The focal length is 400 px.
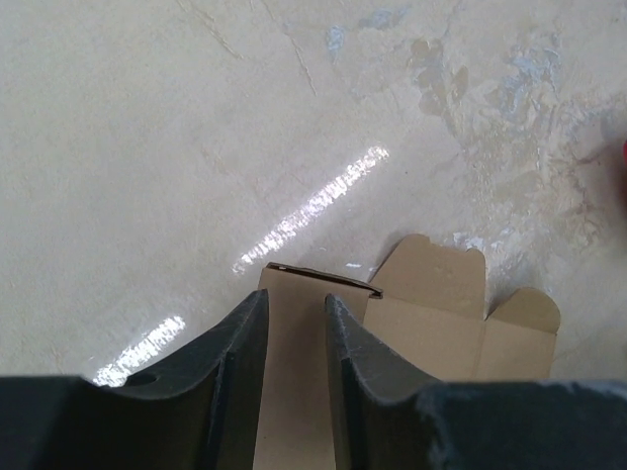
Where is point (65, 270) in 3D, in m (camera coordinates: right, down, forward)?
(-0.157, 0.022, 0.248)

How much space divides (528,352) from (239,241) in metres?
0.216

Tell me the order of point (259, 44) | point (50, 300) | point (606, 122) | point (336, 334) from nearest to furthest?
point (336, 334), point (50, 300), point (259, 44), point (606, 122)

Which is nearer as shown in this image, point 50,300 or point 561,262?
point 50,300

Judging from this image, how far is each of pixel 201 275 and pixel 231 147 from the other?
87 millimetres

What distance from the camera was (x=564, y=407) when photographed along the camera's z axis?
3.2 centimetres

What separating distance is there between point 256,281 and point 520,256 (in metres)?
0.187

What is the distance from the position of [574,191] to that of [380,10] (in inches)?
7.67

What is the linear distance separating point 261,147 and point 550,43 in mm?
233

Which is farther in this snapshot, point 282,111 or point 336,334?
point 282,111

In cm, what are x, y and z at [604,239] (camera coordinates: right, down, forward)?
(21.5, 0.3, 28.6)

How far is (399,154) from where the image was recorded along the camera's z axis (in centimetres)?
27.6

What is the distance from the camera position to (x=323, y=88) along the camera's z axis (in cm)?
27.4

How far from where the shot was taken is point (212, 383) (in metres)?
0.073

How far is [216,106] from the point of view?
26.6 centimetres

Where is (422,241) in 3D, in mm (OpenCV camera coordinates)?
(75, 4, 270)

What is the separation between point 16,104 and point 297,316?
0.234 meters

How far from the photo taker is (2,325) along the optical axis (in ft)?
0.795

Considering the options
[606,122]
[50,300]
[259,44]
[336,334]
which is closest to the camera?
[336,334]

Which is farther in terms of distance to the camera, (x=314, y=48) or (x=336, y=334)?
(x=314, y=48)

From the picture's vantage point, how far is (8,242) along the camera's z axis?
0.809ft

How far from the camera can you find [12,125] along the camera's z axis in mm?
252

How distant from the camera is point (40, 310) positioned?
0.245 meters
